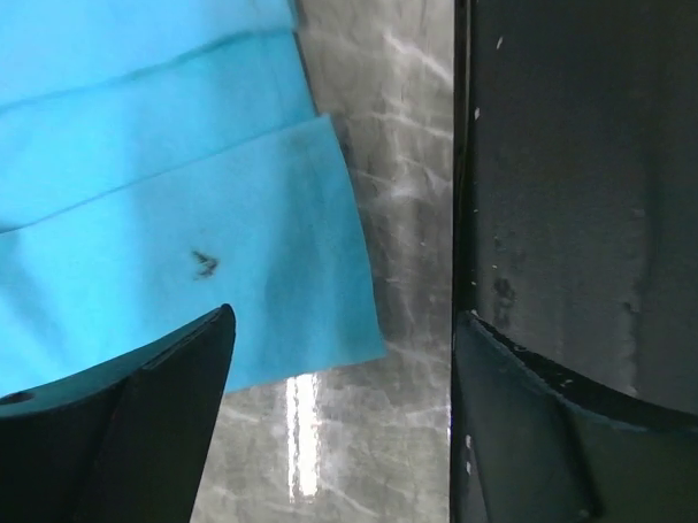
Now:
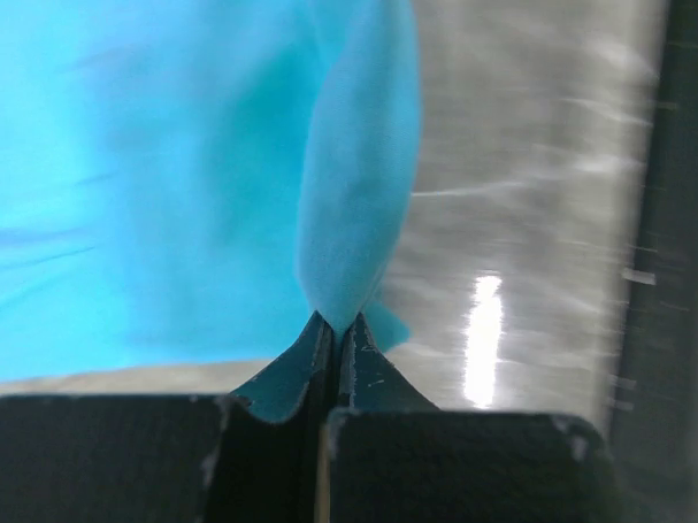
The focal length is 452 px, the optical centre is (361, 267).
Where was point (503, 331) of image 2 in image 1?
[321, 390]
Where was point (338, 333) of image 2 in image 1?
on the gripper
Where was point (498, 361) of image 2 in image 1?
[320, 425]
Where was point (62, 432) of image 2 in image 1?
on the gripper
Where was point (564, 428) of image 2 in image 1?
on the gripper
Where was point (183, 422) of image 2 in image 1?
on the gripper
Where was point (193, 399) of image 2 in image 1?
on the gripper
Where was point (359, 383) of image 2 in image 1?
on the gripper
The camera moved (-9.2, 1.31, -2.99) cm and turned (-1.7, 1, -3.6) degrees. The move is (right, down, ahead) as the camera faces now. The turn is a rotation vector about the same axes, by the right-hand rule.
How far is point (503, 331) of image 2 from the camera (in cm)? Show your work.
Same point in image 1: (321, 390)
Lens distortion: small
Corrected for the turn = (321, 390) rotated by (1.7, -1, 3.6) degrees = (306, 373)
Disparity in x = 306 − 503 = -197 px
Pixels from centre = 306 − 361 = -55 px
Depth = (focal length × move right − pixels from centre × move ahead) / disparity = (452 × (-9.2) − (-55) × (-2.99)) / (-197) = (-4158.4 − 164.45) / (-197) = -4322.85 / (-197) = 21.9 cm
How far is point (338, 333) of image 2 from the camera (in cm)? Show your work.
Same point in image 1: it moves with the camera, so can't triangulate
Estimated depth ≈ 12.1 cm
